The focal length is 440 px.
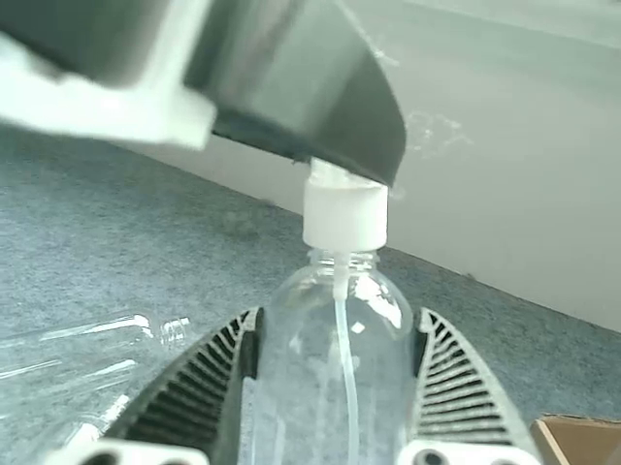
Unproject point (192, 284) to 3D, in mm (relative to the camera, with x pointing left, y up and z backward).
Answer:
(106, -42, -360)

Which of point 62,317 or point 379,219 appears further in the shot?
point 62,317

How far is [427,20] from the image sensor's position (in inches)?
15.50

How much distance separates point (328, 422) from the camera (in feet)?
0.372

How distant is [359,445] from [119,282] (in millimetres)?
285

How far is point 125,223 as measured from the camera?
424 mm

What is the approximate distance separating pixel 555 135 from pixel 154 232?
375 mm

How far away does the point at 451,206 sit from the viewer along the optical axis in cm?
44.7

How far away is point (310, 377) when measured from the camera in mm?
113

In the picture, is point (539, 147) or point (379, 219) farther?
point (539, 147)

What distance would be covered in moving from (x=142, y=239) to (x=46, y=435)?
207 mm

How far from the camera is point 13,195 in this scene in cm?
42.9

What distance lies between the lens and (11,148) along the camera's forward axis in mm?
519

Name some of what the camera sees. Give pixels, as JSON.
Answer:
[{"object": "uncapped clear bottle", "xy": [87, 354]}]

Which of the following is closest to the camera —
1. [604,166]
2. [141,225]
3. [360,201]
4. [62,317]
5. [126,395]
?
[360,201]

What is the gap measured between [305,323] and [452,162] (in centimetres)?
35.5

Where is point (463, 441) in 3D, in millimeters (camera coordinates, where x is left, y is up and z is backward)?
(-27, -39, -82)

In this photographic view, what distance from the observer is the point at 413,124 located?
0.433 meters
